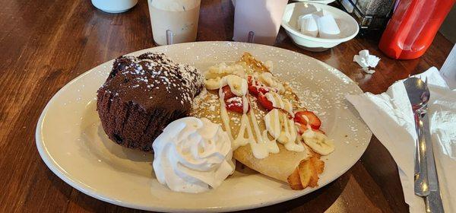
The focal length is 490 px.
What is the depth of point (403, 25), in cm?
60.0
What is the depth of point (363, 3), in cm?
64.5
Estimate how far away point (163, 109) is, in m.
0.418
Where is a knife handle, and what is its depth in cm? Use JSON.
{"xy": [422, 160], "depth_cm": 43.8}
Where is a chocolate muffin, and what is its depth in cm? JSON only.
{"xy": [145, 97], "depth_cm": 41.6}
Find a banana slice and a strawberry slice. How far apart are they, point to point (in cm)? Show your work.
Banana slice: at (318, 142), depth ≈ 45.0 cm
Strawberry slice: at (310, 118), depth ≈ 48.5 cm
Difference in the image plane ≈ 2.1 cm
Depth difference = 48.5 - 45.0 = 3.5 cm
Total distance = √(difference in the image plane² + depth difference²) = √(2.1² + 3.5²) = 4.1 cm
